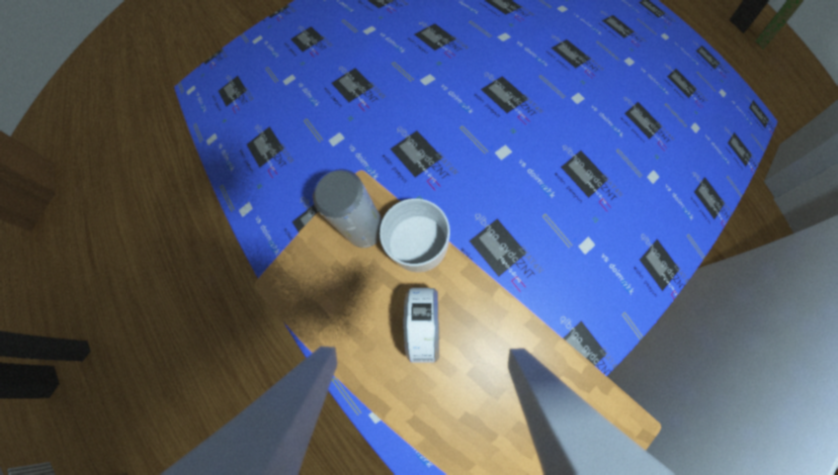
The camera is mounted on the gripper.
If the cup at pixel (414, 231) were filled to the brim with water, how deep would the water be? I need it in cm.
5.6 cm.
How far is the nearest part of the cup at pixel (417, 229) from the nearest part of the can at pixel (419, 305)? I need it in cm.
2.3 cm.
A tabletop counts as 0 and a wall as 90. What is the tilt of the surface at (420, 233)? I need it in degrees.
0 deg.
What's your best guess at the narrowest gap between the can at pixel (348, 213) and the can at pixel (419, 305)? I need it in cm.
8.1 cm.
